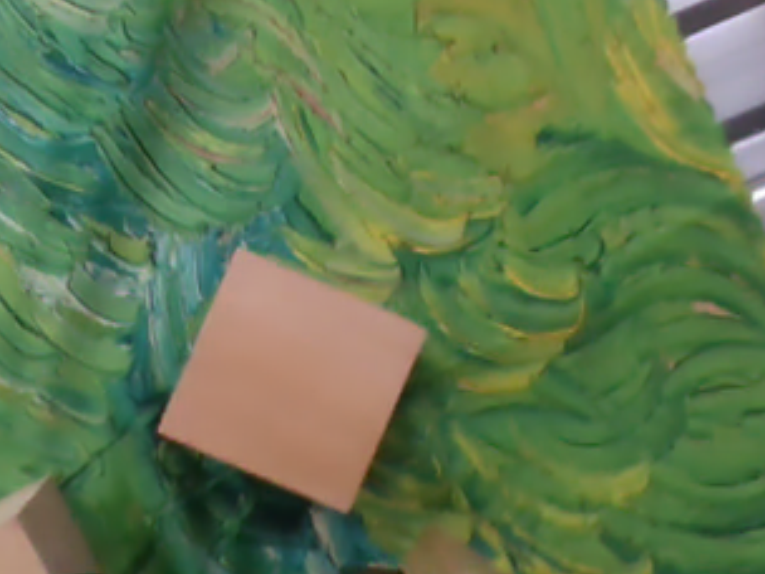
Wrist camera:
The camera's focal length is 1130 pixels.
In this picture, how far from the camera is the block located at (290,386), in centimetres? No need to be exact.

~32 cm.

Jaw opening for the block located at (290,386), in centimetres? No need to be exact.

~6 cm.

